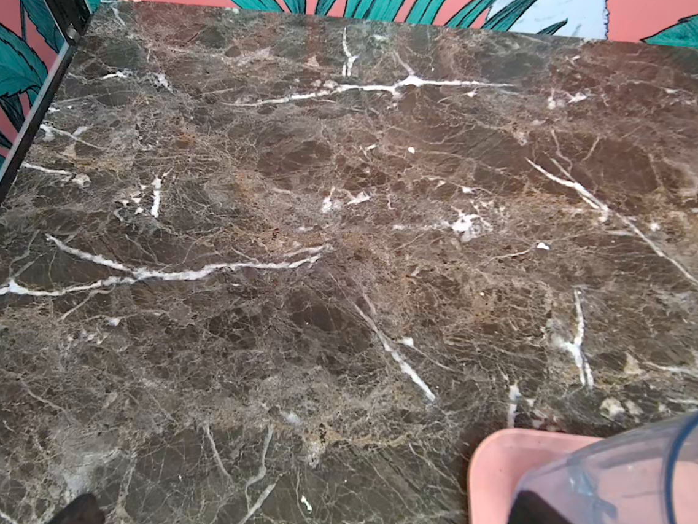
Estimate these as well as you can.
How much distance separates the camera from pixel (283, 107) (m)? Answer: 0.406 m.
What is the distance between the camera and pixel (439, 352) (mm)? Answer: 313 mm.
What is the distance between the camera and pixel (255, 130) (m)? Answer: 0.390 m.
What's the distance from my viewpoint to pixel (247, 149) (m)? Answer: 0.378 m.
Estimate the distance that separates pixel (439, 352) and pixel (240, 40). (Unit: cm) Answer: 36.2 cm.
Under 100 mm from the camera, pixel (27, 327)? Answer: No.
